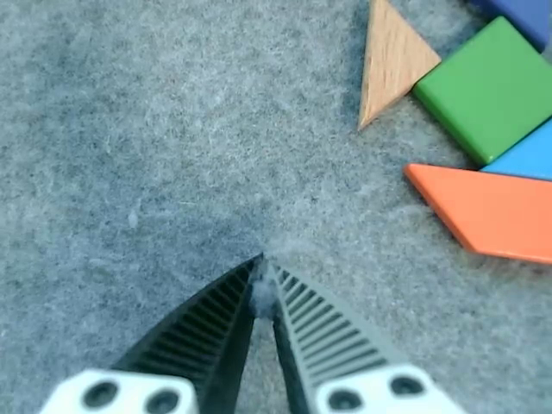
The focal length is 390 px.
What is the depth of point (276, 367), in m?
0.130
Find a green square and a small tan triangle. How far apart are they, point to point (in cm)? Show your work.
Green square: pixel (489, 94), depth ≈ 12.3 cm
Small tan triangle: pixel (399, 56), depth ≈ 12.7 cm
Gap in the image plane ≈ 3.0 cm
Depth gap = 12.7 − 12.3 = 0.4 cm
Straight-line distance = √(gap in the image plane² + depth gap²) = √(3.0² + 0.4²) = 3.0 cm
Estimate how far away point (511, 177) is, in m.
0.118
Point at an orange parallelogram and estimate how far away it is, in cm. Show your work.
Position in the image: (497, 215)
Edges: (473, 250), (484, 172)
Span in the image = √((484 − 473)² + (250 − 172)²) = 79 px
Actual span ≈ 2.4 cm
Depth = focal length × actual span / span in the image = 390 × 2.4 / 79 = 11.8 cm
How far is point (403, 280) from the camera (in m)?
0.128
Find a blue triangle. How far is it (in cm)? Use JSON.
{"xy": [528, 15], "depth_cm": 12.3}
